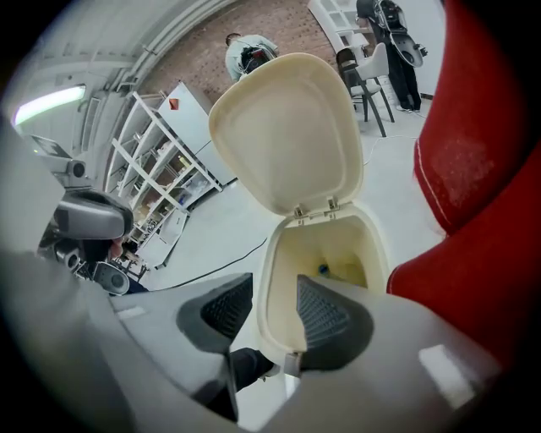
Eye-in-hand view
The depth at the spot at (x=207, y=174) is 5.9 ft.
distance from the spot at (x=210, y=240) to the spot at (x=189, y=205) is roughly 5.5 ft
From the camera's viewpoint, the closer of the spot at (x=189, y=205) and the spot at (x=360, y=119) is the spot at (x=360, y=119).
From the lens, the spot at (x=390, y=193) is about 1.8 ft away.
The distance of the spot at (x=207, y=174) from the spot at (x=390, y=193) is about 7.0 ft.
